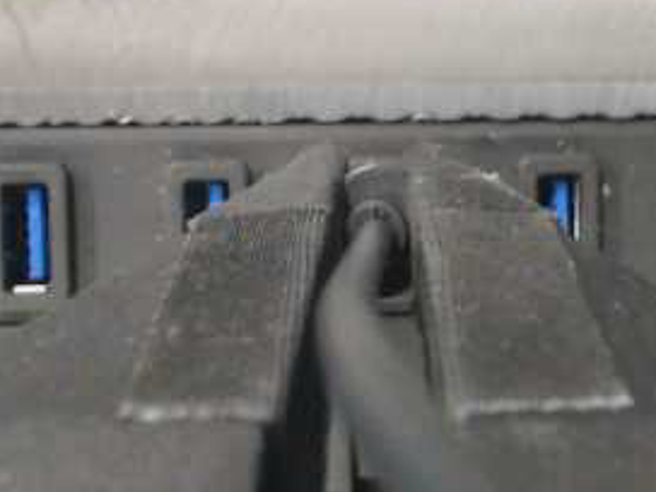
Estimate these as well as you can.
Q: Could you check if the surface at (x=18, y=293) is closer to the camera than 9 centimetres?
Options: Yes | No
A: No
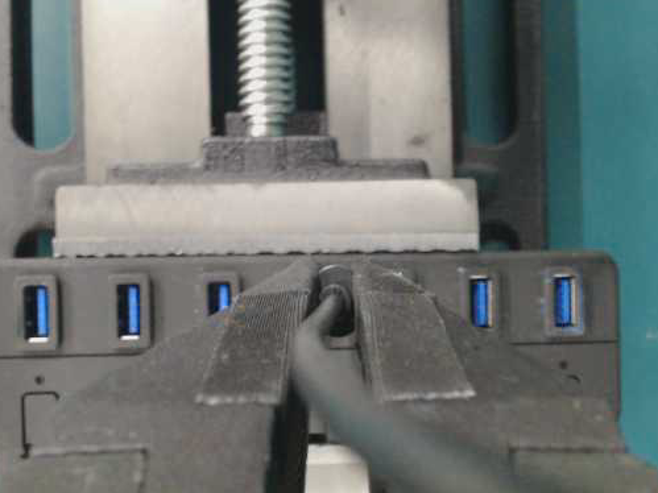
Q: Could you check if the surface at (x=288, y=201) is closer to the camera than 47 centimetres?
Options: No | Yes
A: Yes
